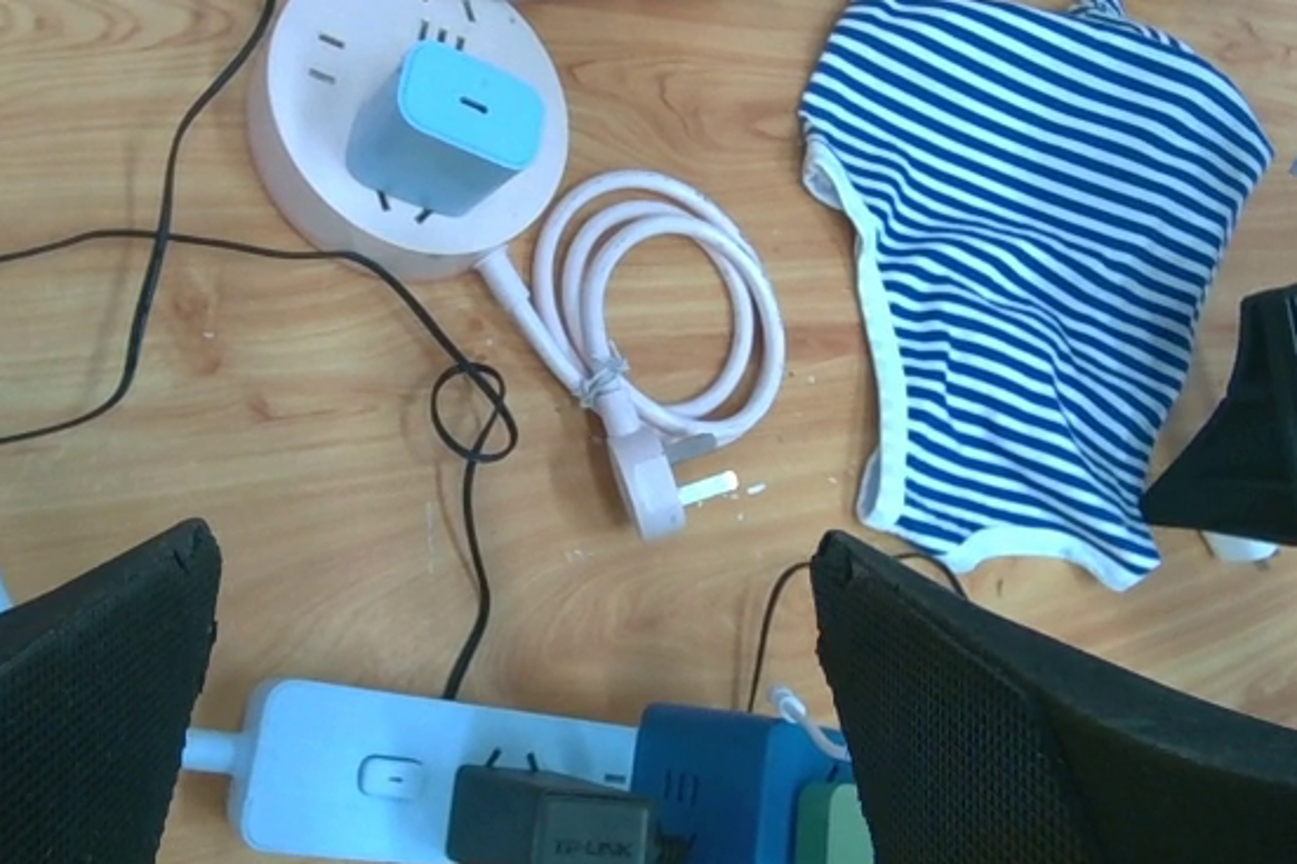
Choose which is wider in reality, the light blue plug seen at (x=448, y=125) or the round white socket seen at (x=380, y=1).
Answer:
the round white socket
Centring the round white socket seen at (x=380, y=1) horizontally in the frame: does it need to travel right or left?
Answer:
right
Answer down or up: on screen, which way is the white power strip seen at (x=344, y=759) from the light blue plug seen at (x=448, y=125)?
Answer:
down
The location of the round white socket seen at (x=380, y=1): how do I move the light blue plug seen at (x=448, y=125) there, using the camera's left/right, up/down and forward/back?
Answer:
1.0 inches to the left, 2.0 inches up, 1.8 inches forward
